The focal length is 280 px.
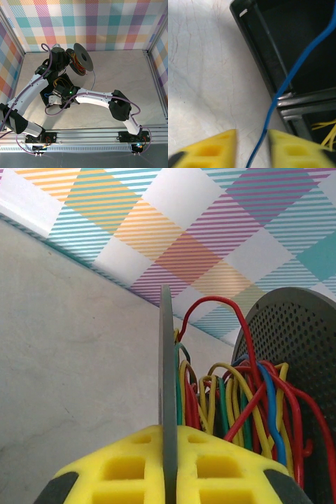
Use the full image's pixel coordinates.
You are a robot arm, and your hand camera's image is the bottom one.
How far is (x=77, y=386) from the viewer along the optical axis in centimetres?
40.8

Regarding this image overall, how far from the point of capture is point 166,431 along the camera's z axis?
0.07 m

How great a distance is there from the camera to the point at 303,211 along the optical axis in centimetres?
40.6

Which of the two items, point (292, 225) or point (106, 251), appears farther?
point (106, 251)

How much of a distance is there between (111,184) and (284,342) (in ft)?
1.19

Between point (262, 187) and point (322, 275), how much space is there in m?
0.22

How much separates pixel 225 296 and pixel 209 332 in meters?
0.13

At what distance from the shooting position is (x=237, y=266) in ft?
1.65

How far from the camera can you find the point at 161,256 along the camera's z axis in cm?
49.9

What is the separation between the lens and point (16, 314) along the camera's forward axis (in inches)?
15.46

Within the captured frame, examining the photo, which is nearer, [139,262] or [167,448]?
[167,448]

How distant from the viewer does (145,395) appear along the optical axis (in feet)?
1.56

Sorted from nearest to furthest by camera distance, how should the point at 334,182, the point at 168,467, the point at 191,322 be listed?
the point at 168,467
the point at 334,182
the point at 191,322

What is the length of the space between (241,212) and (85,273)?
0.28 metres

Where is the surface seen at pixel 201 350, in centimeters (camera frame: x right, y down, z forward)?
(7.6, 3.4, 61.6)

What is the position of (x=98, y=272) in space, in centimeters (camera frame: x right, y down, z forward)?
(-13.7, -12.4, 53.9)

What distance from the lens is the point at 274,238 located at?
44.8cm
